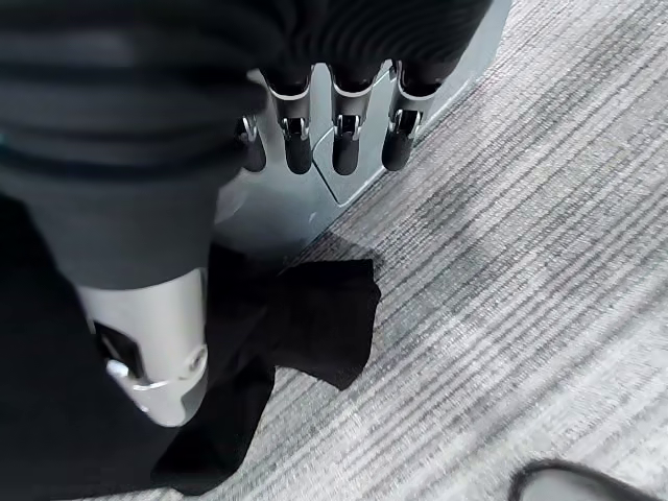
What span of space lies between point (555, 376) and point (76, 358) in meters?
0.297

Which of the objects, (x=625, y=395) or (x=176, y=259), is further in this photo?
(x=625, y=395)

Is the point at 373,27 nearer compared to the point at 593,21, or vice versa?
the point at 373,27

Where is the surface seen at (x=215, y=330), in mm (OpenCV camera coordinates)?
(-55, 35, 180)

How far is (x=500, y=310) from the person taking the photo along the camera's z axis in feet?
0.849

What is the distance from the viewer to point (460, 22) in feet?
0.240

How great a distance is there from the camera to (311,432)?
0.283 metres

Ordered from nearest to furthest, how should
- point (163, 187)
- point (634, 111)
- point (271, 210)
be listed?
point (163, 187), point (271, 210), point (634, 111)

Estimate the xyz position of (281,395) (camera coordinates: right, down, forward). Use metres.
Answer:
(-0.031, 0.116, 0.294)

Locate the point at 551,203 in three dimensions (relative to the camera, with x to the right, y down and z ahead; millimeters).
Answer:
(185, -49, 259)

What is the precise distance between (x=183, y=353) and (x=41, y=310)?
0.223 ft

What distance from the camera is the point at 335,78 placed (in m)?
0.117

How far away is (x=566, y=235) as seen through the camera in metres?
0.253

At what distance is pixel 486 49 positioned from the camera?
258 mm

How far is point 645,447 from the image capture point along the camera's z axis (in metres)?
0.222

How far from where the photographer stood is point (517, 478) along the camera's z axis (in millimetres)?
240

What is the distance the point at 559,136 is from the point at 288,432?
13.07 inches

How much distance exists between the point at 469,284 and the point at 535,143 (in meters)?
0.126

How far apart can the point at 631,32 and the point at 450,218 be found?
0.207 meters

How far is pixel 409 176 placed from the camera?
0.289 metres

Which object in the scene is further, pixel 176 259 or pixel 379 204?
pixel 379 204

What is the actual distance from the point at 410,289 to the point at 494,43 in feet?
0.677

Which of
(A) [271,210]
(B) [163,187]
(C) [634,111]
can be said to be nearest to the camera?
(B) [163,187]
